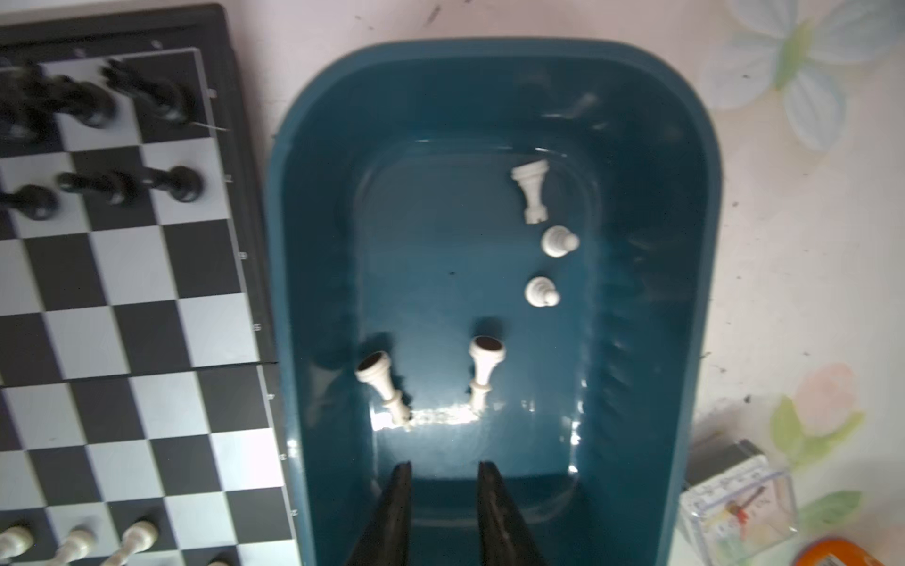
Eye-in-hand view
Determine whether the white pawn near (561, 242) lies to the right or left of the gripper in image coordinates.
Right
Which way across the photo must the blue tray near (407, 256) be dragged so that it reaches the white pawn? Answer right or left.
Right
